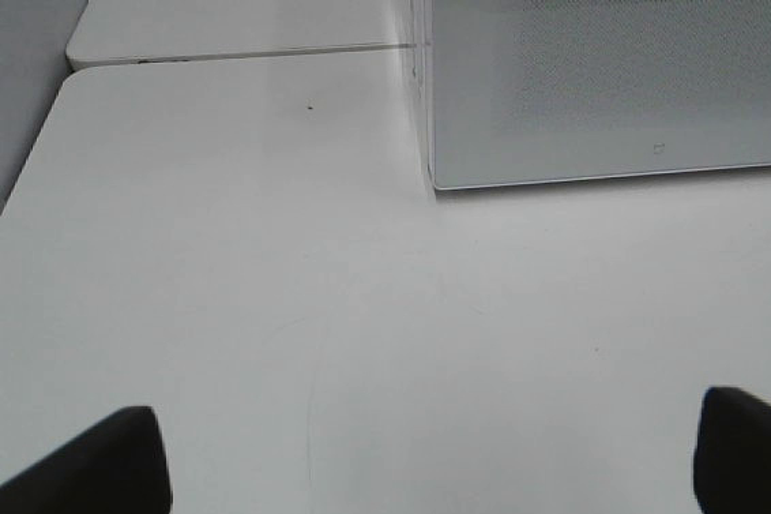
Question: Along the gripper's forward direction, how far do the fingertips have left to the microwave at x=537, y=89?
A: 26.4 inches B: 15.5 inches
Answer: B

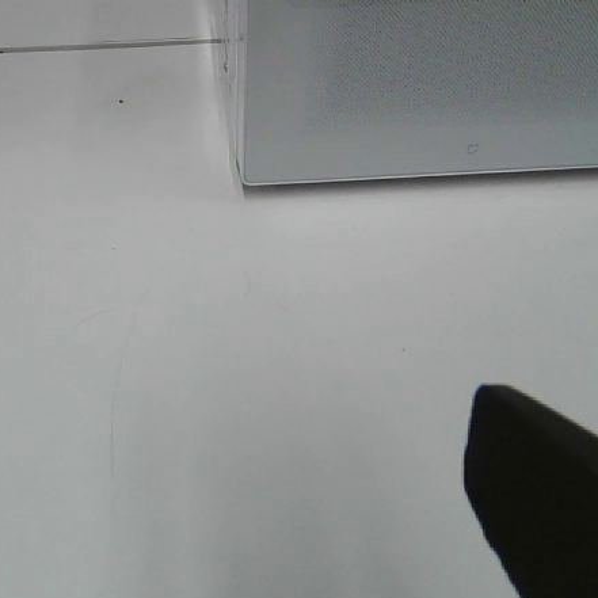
Question: Along the gripper's forward direction, how far do the fingertips have left to the white microwave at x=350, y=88?
A: 10.7 inches B: 5.3 inches C: 7.5 inches D: 15.3 inches
Answer: D

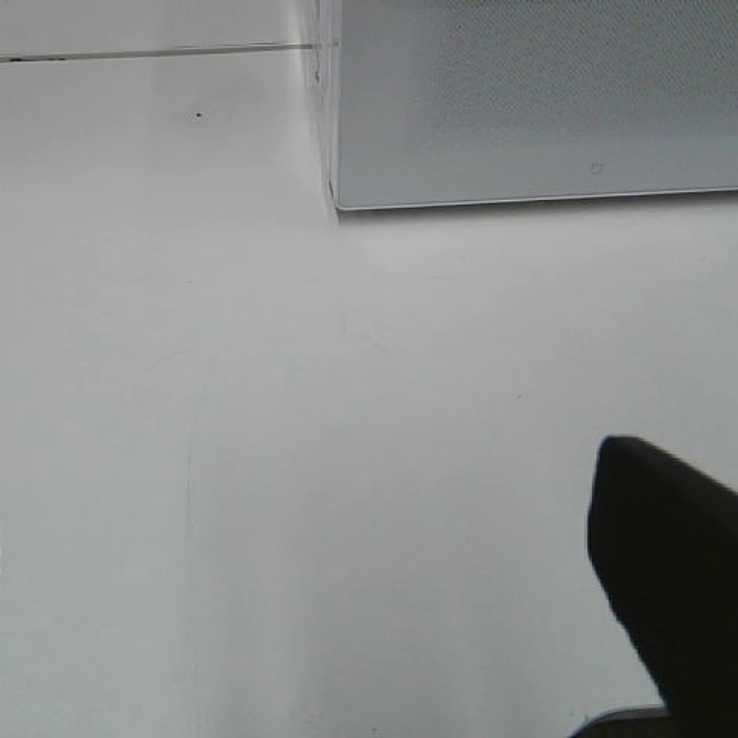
Question: Along the gripper's forward direction, how far do the fingertips have left to the white microwave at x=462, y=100?
A: 15.3 inches B: 28.7 inches C: 53.9 inches
Answer: A

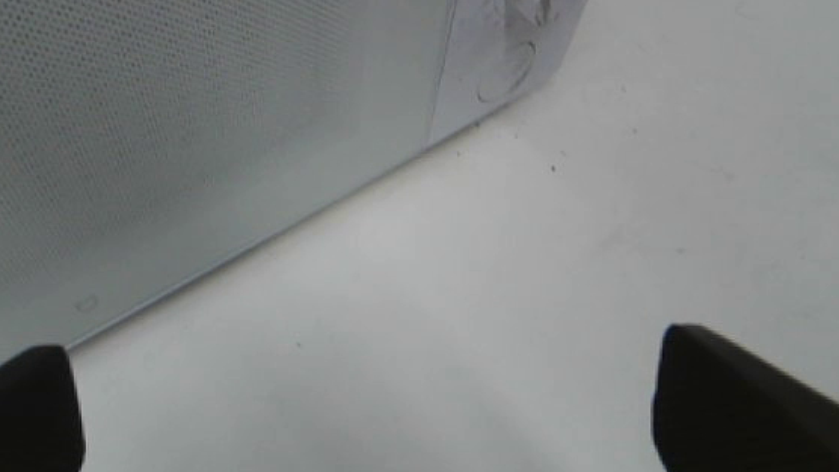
Question: Along the gripper's forward direction, how far do the fingertips have left to the white microwave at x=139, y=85?
A: 5.5 inches B: 3.3 inches C: 2.0 inches
Answer: A

